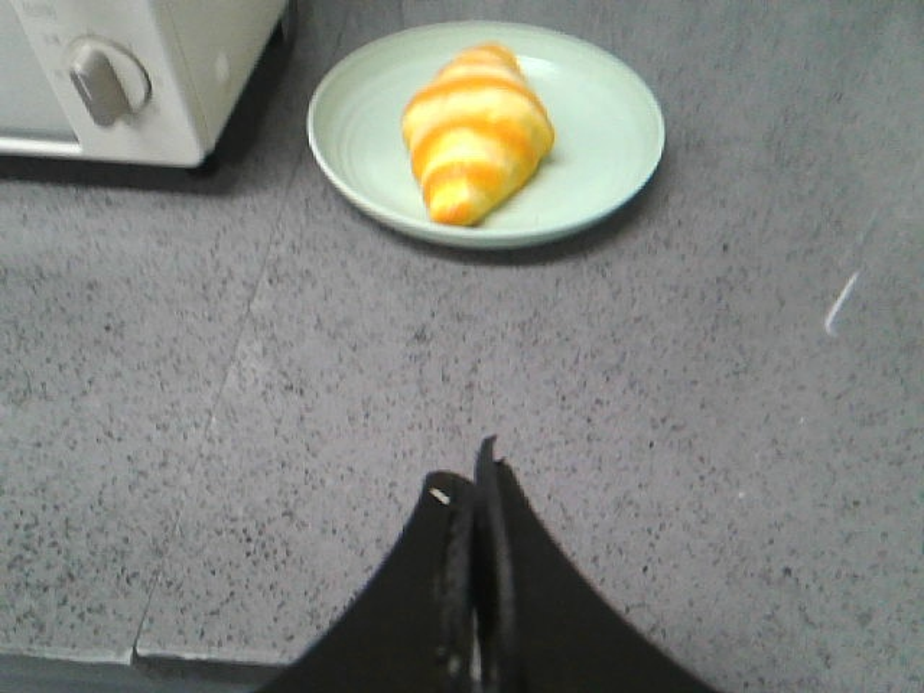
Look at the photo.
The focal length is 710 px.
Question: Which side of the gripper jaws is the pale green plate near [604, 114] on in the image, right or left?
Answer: Right

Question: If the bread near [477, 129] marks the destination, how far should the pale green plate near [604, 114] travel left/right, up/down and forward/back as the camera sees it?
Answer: Left by 3.0 in, then down by 1.0 in, then back by 2.5 in

